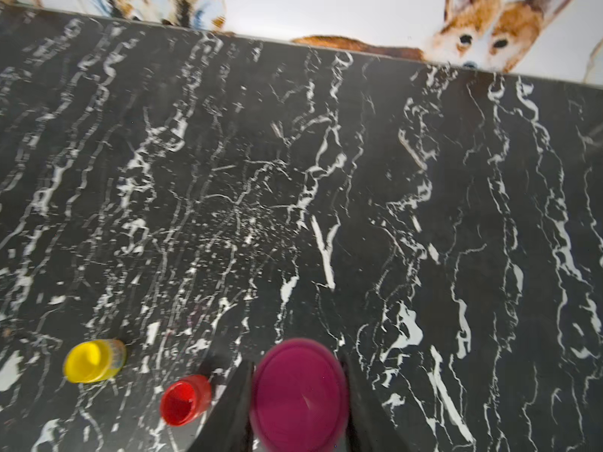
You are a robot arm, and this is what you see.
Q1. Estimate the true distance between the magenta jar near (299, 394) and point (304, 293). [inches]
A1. about 7.3 in

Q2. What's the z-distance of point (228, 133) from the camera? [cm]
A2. about 33.5 cm

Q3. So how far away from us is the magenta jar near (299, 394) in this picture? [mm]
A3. about 78 mm

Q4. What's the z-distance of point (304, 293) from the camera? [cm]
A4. about 26.2 cm

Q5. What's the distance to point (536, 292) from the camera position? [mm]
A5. about 257 mm

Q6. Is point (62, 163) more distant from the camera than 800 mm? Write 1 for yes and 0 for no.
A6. 0

